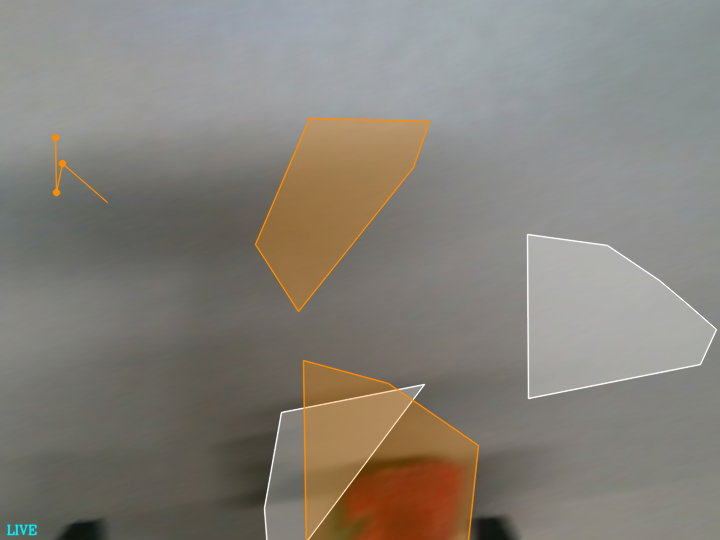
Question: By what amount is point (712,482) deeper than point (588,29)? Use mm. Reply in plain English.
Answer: The gap is 30 millimeters.

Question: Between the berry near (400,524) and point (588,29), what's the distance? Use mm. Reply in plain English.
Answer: My estimate is 127 millimeters.

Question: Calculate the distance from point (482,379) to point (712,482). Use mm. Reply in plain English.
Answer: ~76 millimeters

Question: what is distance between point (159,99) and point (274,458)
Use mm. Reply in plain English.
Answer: My estimate is 99 millimeters.

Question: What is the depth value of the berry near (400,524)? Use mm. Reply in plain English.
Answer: It's about 154 millimeters away.

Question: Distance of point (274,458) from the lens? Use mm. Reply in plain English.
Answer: The camera is 172 millimeters from point (274,458).

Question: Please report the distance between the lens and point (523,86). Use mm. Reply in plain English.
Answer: Roughly 152 millimeters.

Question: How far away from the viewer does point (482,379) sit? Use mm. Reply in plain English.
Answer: 169 millimeters, roughly.

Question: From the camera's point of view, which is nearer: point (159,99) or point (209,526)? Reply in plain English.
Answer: Should be point (159,99).

